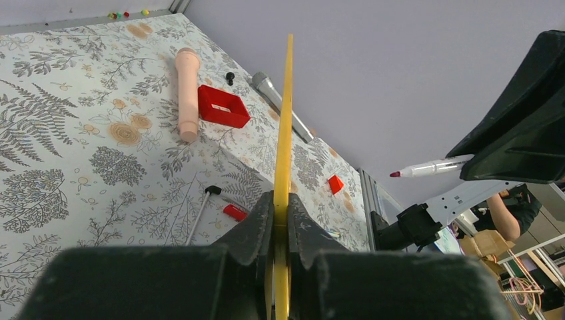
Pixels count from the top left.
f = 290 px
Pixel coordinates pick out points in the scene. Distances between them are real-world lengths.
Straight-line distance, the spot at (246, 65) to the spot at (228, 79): 0.16 m.
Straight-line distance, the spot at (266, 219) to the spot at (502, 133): 0.21 m.
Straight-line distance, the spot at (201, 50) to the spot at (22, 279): 0.61 m.
